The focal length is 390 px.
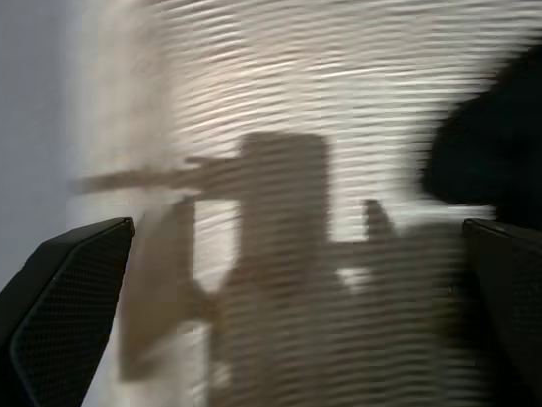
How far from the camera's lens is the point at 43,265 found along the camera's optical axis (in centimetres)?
7.3

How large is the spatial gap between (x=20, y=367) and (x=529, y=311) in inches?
3.84

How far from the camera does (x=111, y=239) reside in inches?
3.61

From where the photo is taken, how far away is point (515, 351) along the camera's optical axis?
0.298 ft

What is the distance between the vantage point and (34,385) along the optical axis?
0.06 m

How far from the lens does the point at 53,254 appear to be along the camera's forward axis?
0.251 ft

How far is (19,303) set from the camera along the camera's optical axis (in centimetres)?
6.3

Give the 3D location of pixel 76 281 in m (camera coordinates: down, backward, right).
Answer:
(0.015, -0.075, -0.038)

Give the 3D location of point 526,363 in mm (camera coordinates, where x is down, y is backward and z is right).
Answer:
(35, -87, 56)

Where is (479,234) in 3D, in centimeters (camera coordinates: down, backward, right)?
(0.8, -10.3, 5.4)

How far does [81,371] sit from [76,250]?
2.5 centimetres

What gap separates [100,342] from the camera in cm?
8.7

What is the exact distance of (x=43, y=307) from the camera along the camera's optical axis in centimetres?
6.4

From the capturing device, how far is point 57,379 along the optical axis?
6.8cm
